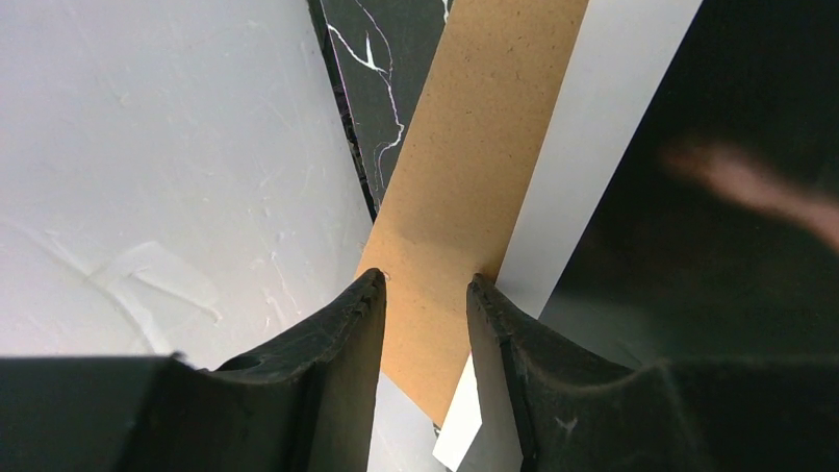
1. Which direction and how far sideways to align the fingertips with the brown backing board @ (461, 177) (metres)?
Right by 0.010 metres.
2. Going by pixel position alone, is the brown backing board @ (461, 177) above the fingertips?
Yes.
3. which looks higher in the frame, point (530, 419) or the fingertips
The fingertips.
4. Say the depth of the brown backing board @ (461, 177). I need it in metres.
~0.128 metres.
